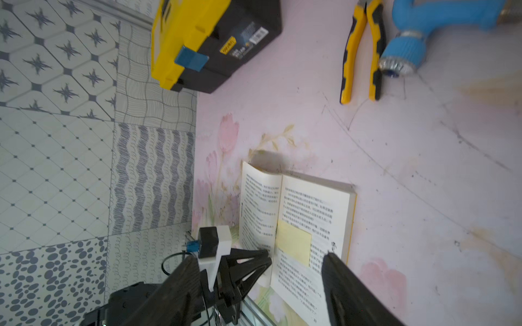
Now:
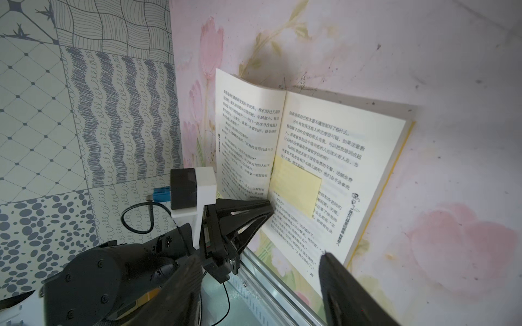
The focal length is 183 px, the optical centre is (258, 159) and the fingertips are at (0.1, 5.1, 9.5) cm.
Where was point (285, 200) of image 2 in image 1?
[288, 255]
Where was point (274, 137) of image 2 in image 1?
[276, 205]
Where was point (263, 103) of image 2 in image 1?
[268, 182]
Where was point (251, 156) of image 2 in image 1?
[260, 218]
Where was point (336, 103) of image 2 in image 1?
[313, 183]
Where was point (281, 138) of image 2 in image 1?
[281, 206]
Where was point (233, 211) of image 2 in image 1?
[239, 259]
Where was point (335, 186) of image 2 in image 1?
[320, 238]
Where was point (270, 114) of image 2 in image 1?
[271, 189]
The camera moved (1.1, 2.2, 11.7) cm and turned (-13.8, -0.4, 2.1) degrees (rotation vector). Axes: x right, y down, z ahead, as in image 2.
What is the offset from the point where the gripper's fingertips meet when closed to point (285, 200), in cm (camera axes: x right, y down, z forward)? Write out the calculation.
Match in image 1: (288, 255)
Lens distortion: small
Corrected for the turn = (288, 255) rotated by (13.8, 0.4, -2.1) degrees = (289, 203)
Parallax in x = 289 - 285 = 4 px, too small to triangulate
Depth by eye ≈ 26.2 cm
Right of the camera ≈ 3.9 cm
Down from the camera ≈ 5.6 cm
From the fingertips = (right, down, depth) - fingertips = (3.9, 5.6, 26.2) - (0.1, 5.1, 9.5) = (3.8, 0.5, 16.7) cm
Between the fingers? no
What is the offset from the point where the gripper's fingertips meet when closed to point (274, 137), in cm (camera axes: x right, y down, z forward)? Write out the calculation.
Match in image 1: (276, 205)
Lens distortion: small, but non-square pixels can throw off triangulation
Depth by eye ≈ 23.5 cm
Right of the camera ≈ 2.1 cm
Down from the camera ≈ -2.6 cm
From the fingertips = (right, down, depth) - fingertips = (2.1, -2.6, 23.5) - (0.1, 5.1, 9.5) = (2.0, -7.7, 14.0) cm
Between the fingers? no
